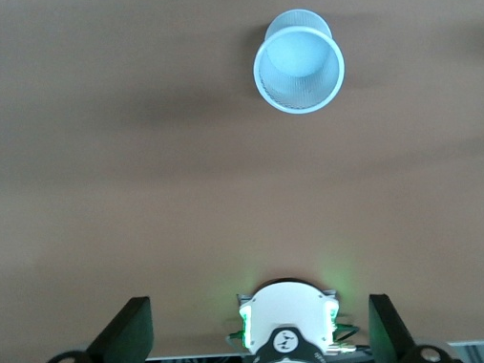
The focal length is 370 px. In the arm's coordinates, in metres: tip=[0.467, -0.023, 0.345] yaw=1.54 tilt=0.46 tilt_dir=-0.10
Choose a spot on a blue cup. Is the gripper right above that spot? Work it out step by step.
Blue cup: pixel (300, 63)
Going straight down, the gripper lands at: (281, 64)
Error right in the picture ≈ 0.023 m
Error up in the picture ≈ 0.001 m
Picture right, in the arm's axes = (cos(yaw), sin(yaw)) = (cos(1.54), sin(1.54)) = (0.031, 1.000)
Picture up, in the arm's axes = (-sin(yaw), cos(yaw)) = (-1.000, 0.031)
Move = error right * picture right + error up * picture up = 0.023 * (0.031, 1.000) + 0.001 * (-1.000, 0.031) = (0.000, 0.023) m
New position = tip + move = (0.467, -0.023) + (0.000, 0.023) = (0.467, 0.000) m
Distance to move = sqrt(0.000^2 + 0.023^2) = 0.023 m
Lined up (within 0.02 m)? 0.023 >= 0.02, so no
